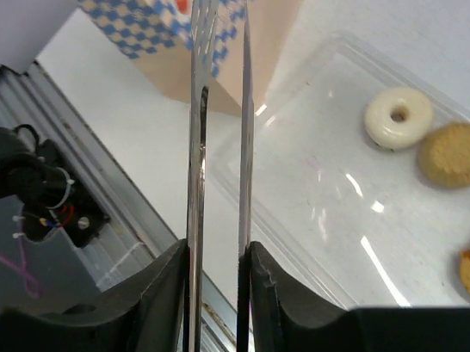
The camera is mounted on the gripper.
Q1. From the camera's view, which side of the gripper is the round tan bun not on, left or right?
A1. left

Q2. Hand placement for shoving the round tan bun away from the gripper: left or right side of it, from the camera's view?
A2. left

